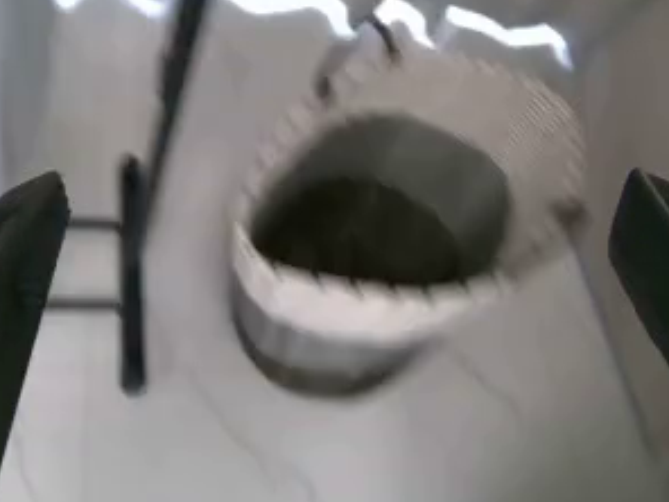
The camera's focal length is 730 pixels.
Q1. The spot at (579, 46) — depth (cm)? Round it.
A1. The camera is 173 centimetres from the spot at (579, 46).

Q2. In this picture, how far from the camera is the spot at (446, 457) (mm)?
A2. Looks like 1207 millimetres.

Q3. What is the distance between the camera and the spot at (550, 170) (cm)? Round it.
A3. 101 centimetres.

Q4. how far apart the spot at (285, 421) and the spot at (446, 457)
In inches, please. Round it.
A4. 11 inches

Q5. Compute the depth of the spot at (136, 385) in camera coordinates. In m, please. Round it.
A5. 1.07 metres or so.

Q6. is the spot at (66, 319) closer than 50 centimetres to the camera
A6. no

